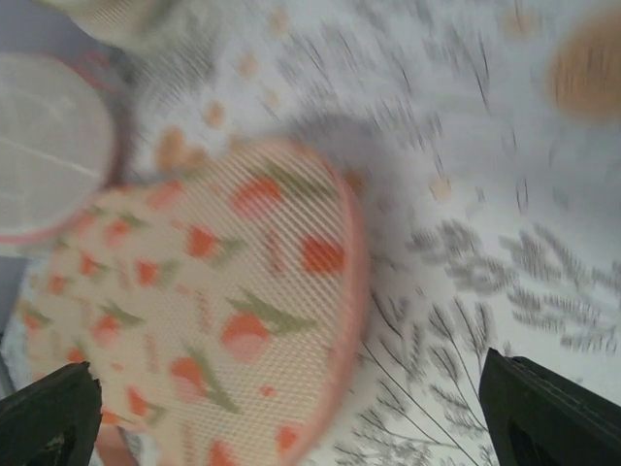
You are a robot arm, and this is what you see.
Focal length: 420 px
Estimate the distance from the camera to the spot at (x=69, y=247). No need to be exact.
The spot at (x=69, y=247) sits about 0.32 m away.

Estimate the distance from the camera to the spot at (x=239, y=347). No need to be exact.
The spot at (x=239, y=347) sits about 0.19 m away.

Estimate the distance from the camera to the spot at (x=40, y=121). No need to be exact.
The spot at (x=40, y=121) sits about 0.34 m away.

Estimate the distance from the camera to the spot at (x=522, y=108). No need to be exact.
The spot at (x=522, y=108) sits about 0.18 m away.

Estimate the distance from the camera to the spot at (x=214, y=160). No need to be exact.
The spot at (x=214, y=160) sits about 0.23 m away.

